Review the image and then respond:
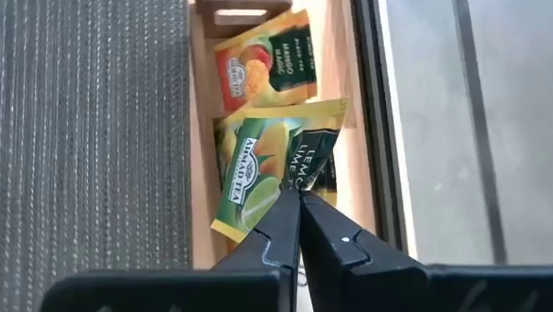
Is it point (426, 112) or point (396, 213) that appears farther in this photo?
point (426, 112)

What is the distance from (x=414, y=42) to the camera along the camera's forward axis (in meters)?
1.35

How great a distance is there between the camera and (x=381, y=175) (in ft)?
0.94

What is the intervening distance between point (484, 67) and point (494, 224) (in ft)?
2.37

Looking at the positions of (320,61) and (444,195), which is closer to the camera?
(320,61)

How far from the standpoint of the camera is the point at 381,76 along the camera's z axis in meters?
0.29

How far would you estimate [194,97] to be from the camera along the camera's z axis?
258mm

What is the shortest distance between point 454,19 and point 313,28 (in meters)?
1.47

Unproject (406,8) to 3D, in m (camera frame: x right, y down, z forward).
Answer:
(0.575, -0.650, 1.355)

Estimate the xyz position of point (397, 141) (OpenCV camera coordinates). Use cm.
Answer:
(11.5, -1.4, 29.2)

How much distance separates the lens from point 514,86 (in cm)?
147.9

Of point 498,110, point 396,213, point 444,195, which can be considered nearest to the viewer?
point 396,213

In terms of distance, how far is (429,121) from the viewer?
1329 mm

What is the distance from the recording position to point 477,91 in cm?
141.6

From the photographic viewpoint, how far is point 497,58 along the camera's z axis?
1470 mm

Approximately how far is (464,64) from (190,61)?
1525mm

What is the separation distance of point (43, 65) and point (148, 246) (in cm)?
15.9

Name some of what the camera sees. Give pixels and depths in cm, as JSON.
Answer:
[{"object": "orange sachet", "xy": [262, 66], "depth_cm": 23.1}, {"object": "green-and-yellow tea sachet", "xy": [262, 171], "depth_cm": 16.3}]
